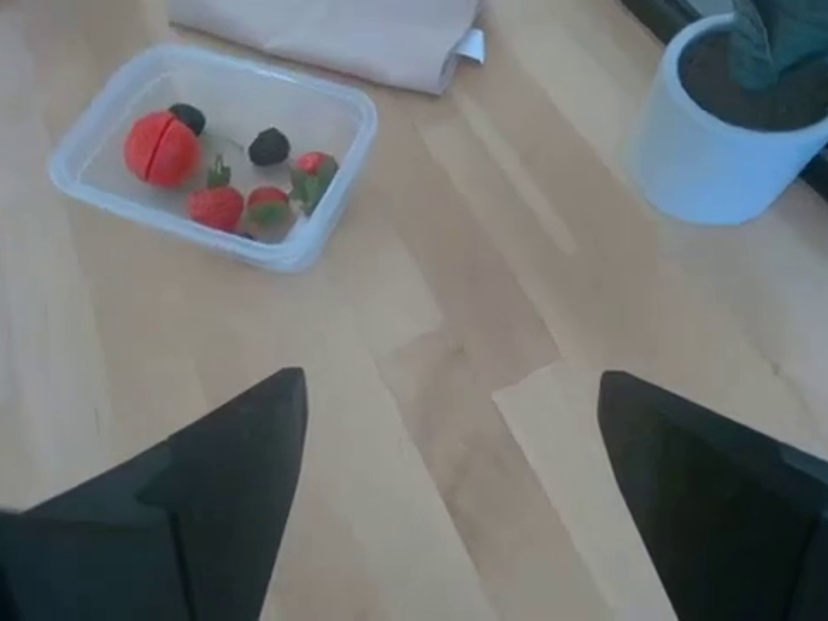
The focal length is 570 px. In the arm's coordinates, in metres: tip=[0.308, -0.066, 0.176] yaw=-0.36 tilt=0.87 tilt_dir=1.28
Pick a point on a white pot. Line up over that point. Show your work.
White pot: at (733, 119)
Spot straight below the gripper: (466, 538)
Offset right in the picture ≈ 0.147 m
Offset up in the picture ≈ 0.193 m
Picture right, in the arm's axes = (cos(yaw), sin(yaw)) = (cos(-0.36), sin(-0.36)) = (0.936, -0.352)
Picture up, in the arm's axes = (-sin(yaw), cos(yaw)) = (0.352, 0.936)
Move = offset right × picture right + offset up × picture up = 0.147 × (0.936, -0.352) + 0.193 × (0.352, 0.936) = (0.206, 0.129) m
New position = tip + move = (0.308, -0.066) + (0.206, 0.129) = (0.514, 0.063) m
Length of the move = √(0.206² + 0.129²) = 0.243 m
Lined up already (within 0.02 m)? 0.243 ≥ 0.02, so no
